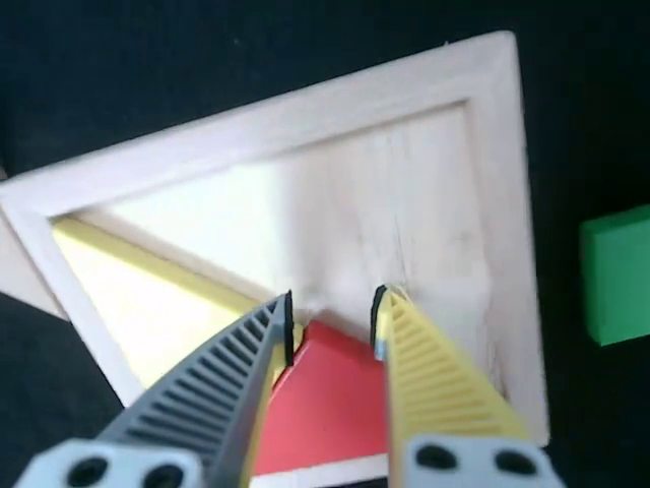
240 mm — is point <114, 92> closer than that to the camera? Yes
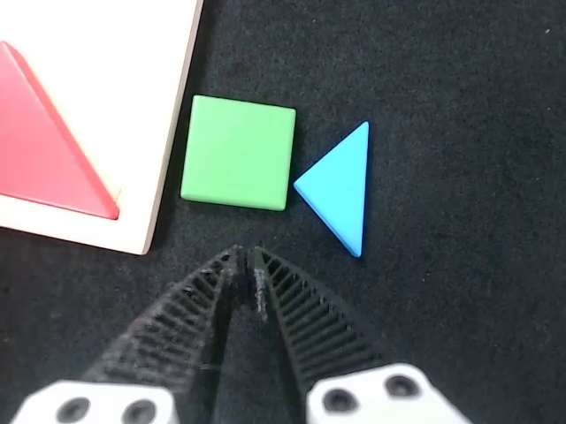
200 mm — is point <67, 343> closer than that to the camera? Yes
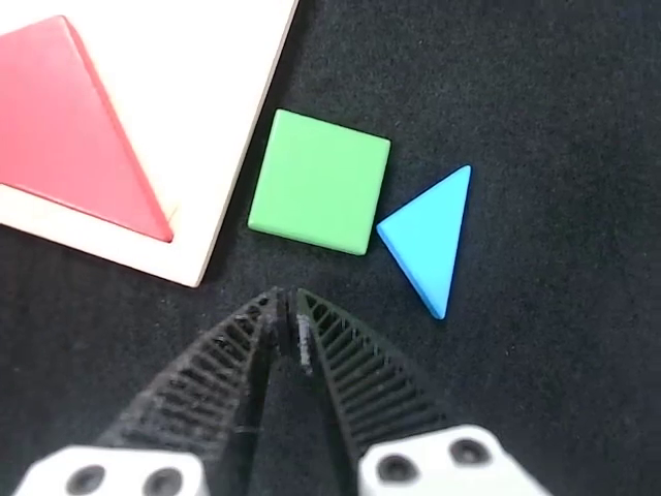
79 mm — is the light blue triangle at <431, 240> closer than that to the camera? No
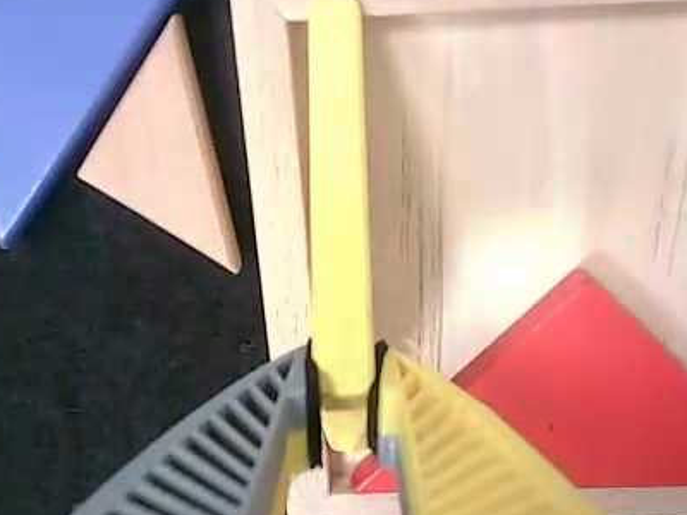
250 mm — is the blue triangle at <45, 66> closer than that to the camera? Yes
